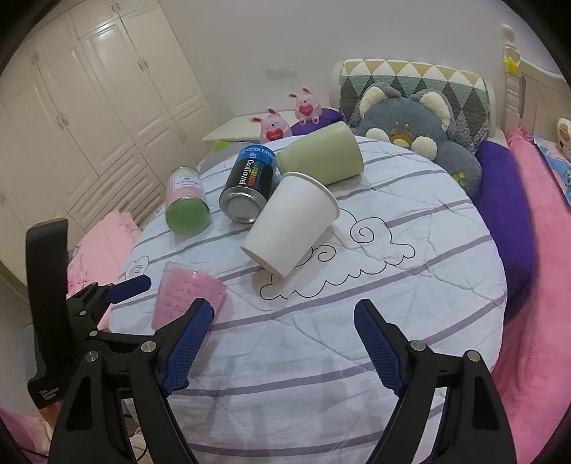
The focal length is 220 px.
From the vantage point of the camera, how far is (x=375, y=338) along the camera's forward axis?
0.290 feet

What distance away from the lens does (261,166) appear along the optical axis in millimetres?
286

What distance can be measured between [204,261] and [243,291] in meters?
0.081

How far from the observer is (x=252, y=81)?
1.270 meters

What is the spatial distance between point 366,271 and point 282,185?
118mm

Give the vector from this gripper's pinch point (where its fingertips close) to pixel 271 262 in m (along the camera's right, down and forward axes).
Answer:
(-0.010, -0.020, 0.061)

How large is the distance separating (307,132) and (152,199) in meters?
1.566

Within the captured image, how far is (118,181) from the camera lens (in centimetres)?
139.9

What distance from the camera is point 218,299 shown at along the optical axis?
0.207 m

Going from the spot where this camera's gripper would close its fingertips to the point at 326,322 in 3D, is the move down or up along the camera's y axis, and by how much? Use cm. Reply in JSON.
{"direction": "down", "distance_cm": 3.1}

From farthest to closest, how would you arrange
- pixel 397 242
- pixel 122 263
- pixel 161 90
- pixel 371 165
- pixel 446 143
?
pixel 161 90, pixel 122 263, pixel 446 143, pixel 371 165, pixel 397 242

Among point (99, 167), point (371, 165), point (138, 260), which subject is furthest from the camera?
point (99, 167)

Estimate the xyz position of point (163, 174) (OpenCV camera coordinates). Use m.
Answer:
(-1.056, -0.631, 1.699)

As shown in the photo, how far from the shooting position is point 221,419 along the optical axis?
14.3 cm

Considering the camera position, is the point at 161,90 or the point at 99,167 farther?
the point at 161,90

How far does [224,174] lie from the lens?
0.414 m

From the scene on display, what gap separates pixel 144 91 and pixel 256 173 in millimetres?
1899

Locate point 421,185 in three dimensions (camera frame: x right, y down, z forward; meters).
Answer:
(0.185, -0.078, 0.241)

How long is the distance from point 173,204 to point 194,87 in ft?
6.630

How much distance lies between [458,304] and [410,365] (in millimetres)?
131

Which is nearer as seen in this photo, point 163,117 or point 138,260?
point 138,260

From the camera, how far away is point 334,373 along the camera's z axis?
149 mm

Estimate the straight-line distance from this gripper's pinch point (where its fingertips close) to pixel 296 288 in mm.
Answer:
84

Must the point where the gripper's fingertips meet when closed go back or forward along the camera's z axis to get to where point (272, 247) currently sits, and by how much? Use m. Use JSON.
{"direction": "forward", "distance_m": 0.063}

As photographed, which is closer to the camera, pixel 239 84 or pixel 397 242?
pixel 397 242

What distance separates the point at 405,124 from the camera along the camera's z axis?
23.41 inches

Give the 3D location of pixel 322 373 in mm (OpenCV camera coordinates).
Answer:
(33, 103, 151)
